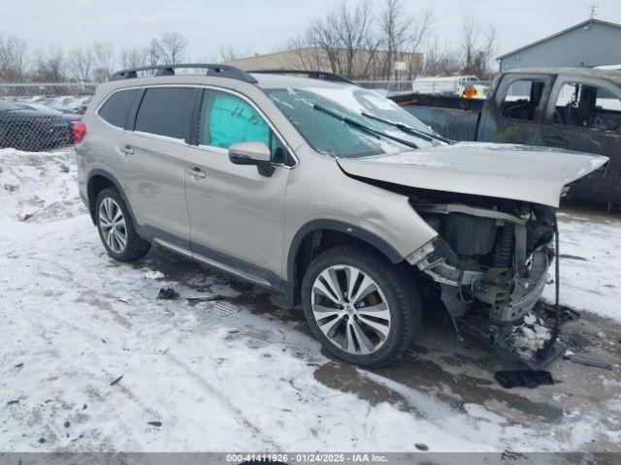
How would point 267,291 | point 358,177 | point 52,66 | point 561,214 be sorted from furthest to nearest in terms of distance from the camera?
point 52,66, point 561,214, point 267,291, point 358,177

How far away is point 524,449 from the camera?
102 inches

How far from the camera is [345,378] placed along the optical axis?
3.21m

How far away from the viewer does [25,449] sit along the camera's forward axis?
8.52 feet

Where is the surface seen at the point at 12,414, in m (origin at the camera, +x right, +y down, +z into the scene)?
(-1.76, 1.08, 2.87)

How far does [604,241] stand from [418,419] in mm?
4272

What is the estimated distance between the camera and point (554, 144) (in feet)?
22.4

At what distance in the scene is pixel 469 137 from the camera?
779cm

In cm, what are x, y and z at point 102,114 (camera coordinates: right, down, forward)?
(-220, -125, 513)

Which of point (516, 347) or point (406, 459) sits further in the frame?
point (516, 347)

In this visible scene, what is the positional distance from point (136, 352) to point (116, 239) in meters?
2.08

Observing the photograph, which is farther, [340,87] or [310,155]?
[340,87]

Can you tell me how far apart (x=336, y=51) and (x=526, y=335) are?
3548 centimetres

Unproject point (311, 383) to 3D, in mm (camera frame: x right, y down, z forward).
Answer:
(9, 984, 3162)

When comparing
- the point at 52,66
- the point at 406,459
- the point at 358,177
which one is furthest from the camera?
the point at 52,66

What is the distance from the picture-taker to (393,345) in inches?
122

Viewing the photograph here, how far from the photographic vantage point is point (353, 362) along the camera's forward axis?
332cm

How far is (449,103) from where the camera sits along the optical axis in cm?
938

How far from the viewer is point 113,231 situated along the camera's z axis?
17.2ft

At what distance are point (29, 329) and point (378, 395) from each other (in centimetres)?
278

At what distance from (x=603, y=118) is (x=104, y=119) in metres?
7.06

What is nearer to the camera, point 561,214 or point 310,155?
point 310,155

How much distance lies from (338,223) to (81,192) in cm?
360
